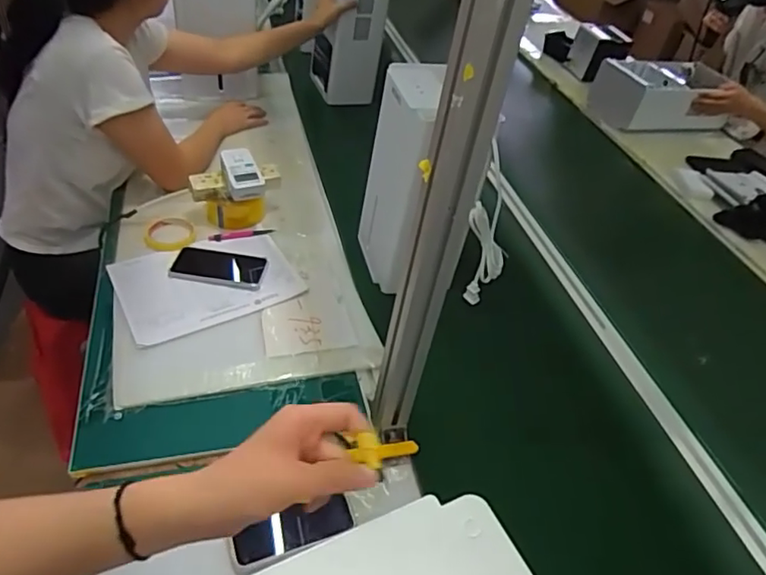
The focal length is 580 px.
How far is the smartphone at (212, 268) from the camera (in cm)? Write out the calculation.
Opposite edges: (174, 260), (263, 274)
True size across the line of sight ≈ 16.1 cm
Size in pixels = √((263 − 174)² + (274 − 260)²) = 90 px
Depth = focal length × true size ÷ size in pixels = 580 × 16.1 ÷ 90 = 103.8 cm
